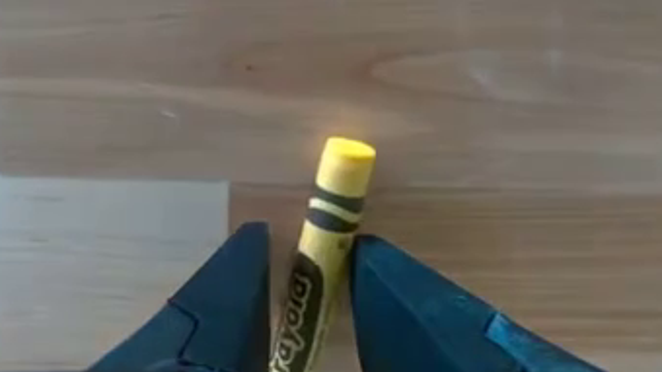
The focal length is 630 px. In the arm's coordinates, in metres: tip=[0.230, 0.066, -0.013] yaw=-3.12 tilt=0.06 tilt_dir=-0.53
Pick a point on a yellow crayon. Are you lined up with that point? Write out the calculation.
Yellow crayon: at (314, 283)
Going straight down, the gripper lands at: (323, 256)
Offset right in the image ~ -0.002 m
Offset up in the image ~ -0.004 m
Image right, in the arm's axes = (cos(yaw), sin(yaw)) = (cos(-3.12), sin(-3.12)) = (-1.000, -0.022)
Image up, in the arm's axes = (-sin(yaw), cos(yaw)) = (0.022, -1.000)
Move = offset right * image right + offset up * image up = -0.002 * (-1.000, -0.022) + (-0.004) * (0.022, -1.000) = (0.002, 0.004) m
Target = tip + move = (0.230, 0.066) + (0.002, 0.004) = (0.232, 0.070) m
Length of the move = sqrt(0.002**2 + 0.004**2) = 0.004 m
Lined up (within 0.02 m)? 0.004 < 0.02, so yes
